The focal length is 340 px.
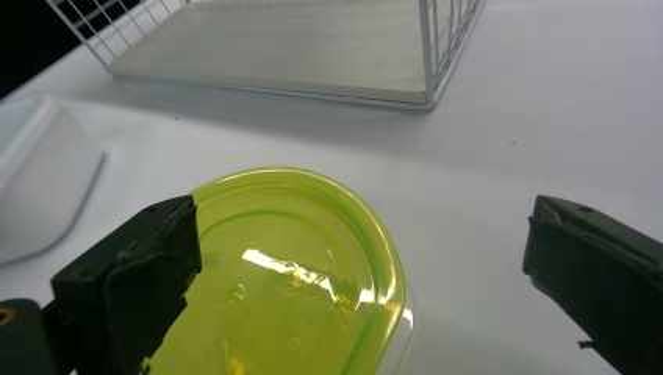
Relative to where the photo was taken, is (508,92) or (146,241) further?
(508,92)

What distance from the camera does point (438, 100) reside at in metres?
0.228

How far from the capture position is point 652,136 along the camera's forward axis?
17.1 centimetres

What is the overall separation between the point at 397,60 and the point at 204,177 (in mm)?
164

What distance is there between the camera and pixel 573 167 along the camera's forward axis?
0.173 m

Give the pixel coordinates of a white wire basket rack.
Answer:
[438,71]

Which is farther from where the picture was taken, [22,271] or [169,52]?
[169,52]

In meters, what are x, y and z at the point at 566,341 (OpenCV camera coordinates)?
(0.091, 0.059, 0.130)

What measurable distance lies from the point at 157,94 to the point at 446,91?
0.944 ft

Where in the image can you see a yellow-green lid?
(290,274)

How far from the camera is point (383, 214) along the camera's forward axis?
18.7cm

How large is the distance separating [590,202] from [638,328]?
0.119 m

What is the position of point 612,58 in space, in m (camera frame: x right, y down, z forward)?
(0.175, -0.080, 0.210)

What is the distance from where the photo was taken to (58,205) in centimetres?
24.3

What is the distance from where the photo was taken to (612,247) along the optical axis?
66 millimetres

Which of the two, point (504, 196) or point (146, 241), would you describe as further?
point (504, 196)

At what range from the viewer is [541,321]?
0.136 metres

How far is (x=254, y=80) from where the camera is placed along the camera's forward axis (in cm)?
28.7

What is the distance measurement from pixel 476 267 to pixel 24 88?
623 mm
